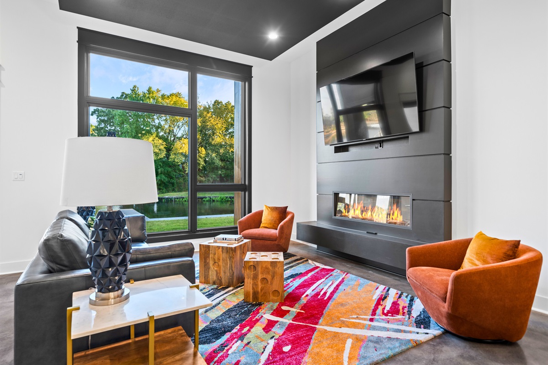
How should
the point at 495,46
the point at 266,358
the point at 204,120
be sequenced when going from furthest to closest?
the point at 204,120
the point at 495,46
the point at 266,358

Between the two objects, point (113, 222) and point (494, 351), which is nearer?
point (113, 222)

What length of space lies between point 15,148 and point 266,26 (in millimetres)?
3498

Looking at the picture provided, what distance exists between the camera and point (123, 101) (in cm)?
441

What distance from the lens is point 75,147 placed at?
1.40 m

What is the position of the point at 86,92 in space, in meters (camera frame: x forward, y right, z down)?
(4.15, -2.58, -1.24)

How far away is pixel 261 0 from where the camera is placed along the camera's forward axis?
3445mm

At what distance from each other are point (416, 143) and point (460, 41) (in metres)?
1.09

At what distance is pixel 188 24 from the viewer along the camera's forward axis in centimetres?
401

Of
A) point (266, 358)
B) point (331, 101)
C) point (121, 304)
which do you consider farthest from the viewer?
point (331, 101)

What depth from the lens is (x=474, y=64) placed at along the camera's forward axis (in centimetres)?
297

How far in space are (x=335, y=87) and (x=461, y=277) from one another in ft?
9.94

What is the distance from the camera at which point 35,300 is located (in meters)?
1.50

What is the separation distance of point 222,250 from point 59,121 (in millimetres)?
2837

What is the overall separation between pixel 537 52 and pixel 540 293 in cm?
204

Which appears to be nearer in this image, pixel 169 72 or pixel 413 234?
pixel 413 234

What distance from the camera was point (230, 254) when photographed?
121 inches

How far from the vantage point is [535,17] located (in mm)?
2561

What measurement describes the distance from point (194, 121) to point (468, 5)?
386 centimetres

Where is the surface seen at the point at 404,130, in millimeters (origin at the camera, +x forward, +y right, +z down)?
(3350, 1451, -582)

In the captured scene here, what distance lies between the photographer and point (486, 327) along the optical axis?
1959mm

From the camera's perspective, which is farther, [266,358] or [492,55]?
[492,55]

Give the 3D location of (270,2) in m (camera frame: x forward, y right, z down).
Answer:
(3.48, -0.04, -2.08)
